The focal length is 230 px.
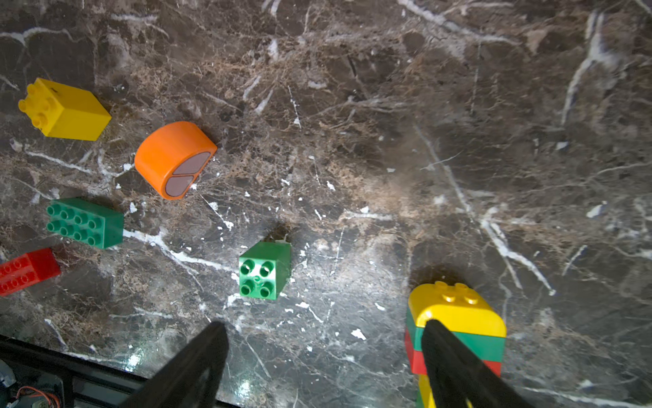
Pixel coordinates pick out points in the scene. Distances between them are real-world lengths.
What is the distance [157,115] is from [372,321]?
27.3 centimetres

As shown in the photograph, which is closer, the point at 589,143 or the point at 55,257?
the point at 589,143

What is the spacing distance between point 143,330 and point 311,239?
0.22 metres

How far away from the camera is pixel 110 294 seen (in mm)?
258

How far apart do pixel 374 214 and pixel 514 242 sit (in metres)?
0.12

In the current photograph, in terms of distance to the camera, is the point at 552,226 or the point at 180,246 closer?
the point at 552,226

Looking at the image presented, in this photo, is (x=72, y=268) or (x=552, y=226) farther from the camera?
(x=72, y=268)

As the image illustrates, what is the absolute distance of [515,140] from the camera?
0.18 m

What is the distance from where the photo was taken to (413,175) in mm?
191

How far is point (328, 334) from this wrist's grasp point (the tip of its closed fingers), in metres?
0.15

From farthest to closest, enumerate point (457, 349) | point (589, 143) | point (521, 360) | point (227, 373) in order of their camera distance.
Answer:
point (227, 373), point (521, 360), point (589, 143), point (457, 349)

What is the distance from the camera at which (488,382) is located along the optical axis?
0.207 ft

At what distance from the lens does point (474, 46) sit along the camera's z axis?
0.563ft

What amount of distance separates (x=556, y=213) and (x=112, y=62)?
0.41m

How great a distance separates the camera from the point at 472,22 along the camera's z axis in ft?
0.56

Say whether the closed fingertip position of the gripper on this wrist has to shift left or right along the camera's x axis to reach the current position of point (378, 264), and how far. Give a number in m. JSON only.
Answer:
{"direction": "right", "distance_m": 0.048}

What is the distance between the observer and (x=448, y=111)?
18.0 cm

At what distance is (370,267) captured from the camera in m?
0.21

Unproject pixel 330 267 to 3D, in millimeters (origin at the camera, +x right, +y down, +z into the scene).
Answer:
(6, 56, 214)

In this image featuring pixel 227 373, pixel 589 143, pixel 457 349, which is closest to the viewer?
pixel 457 349

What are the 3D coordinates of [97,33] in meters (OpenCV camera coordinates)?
(-0.214, -0.148, 0.215)

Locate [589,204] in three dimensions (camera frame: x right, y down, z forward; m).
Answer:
(0.203, 0.001, 0.175)

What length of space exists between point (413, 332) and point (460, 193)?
111mm

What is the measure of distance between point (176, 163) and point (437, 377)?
20.8 centimetres

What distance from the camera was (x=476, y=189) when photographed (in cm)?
18.5

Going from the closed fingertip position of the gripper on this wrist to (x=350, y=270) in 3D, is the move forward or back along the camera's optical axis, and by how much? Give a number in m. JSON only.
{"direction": "forward", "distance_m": 0.116}

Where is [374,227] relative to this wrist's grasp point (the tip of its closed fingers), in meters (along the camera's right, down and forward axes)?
(0.043, -0.030, 0.107)
